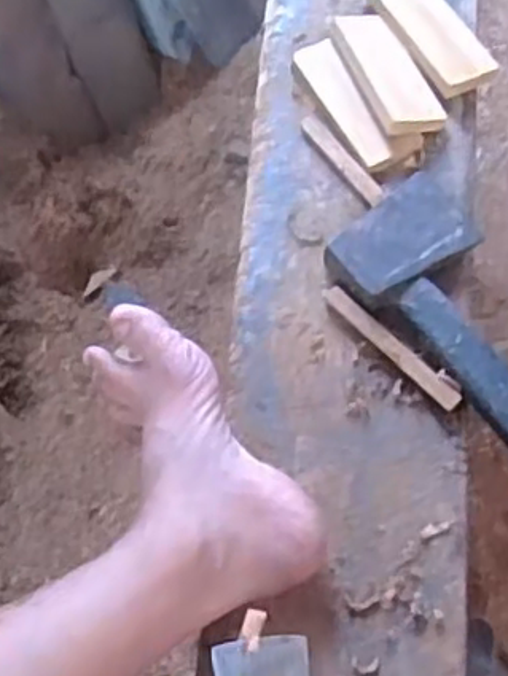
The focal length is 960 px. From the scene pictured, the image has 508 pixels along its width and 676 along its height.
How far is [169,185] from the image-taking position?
4.531 ft

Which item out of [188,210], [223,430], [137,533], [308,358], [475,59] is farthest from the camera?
[188,210]

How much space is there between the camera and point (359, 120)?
2.580 feet

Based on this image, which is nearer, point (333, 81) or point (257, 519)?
point (257, 519)

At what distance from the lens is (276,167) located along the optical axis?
79.0 cm

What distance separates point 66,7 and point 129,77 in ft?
0.54

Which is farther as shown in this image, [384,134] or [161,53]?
[161,53]

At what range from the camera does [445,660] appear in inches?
24.56

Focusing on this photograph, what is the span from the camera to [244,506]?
60.4cm

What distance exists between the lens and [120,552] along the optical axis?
569 millimetres

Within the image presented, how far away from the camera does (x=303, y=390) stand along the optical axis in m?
0.71

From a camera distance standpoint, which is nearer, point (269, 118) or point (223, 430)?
point (223, 430)

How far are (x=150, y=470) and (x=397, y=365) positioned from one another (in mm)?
201

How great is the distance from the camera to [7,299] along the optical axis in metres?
1.21

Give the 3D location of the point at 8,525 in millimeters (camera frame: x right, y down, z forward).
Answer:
(-278, 213, 1070)

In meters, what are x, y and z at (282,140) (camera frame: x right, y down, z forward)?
(0.023, -0.161, 0.800)

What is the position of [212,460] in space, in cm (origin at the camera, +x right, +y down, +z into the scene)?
(-2.7, 7.9, 61.7)

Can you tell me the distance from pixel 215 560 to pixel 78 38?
91.8 cm

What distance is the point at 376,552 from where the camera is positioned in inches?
25.78

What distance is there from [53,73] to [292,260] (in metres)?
0.67

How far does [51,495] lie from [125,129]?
0.59m

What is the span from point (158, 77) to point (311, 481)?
940 mm

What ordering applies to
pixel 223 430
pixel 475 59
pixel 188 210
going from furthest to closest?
pixel 188 210
pixel 475 59
pixel 223 430
